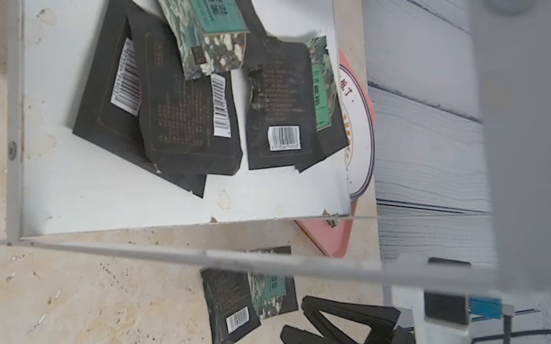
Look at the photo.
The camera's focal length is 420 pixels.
(1) Given the spot at pixel x=401, y=56 and the spot at pixel x=185, y=114, return the one closer to the camera.
Solution: The spot at pixel x=185, y=114
(2) How far back from the lens is the spot at pixel x=417, y=89?
Solution: 0.856 meters
(3) In this image, which is closer: the spot at pixel x=56, y=86 or the spot at pixel x=35, y=332?
Solution: The spot at pixel x=56, y=86
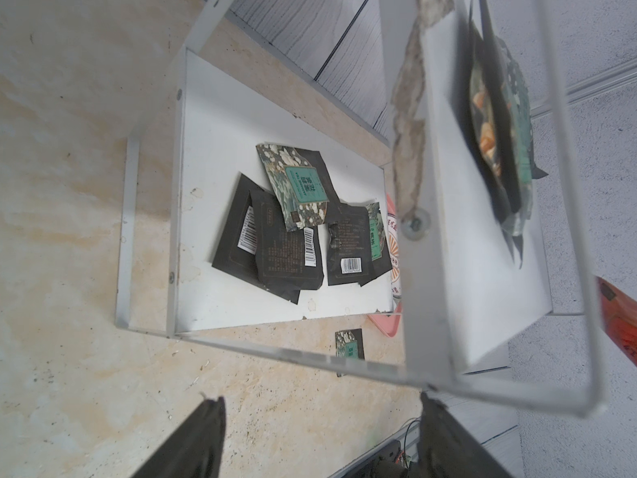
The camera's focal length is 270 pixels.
(4) Given the spot at pixel x=344, y=288 and the spot at pixel x=390, y=40, return the one closer to the camera.
Solution: The spot at pixel x=390, y=40
(5) How far back from the lens is the spot at pixel x=437, y=428?
Solution: 0.075 meters
(6) In this image, which is closer: the spot at pixel x=571, y=441 or the spot at pixel x=19, y=147?
Solution: The spot at pixel x=19, y=147
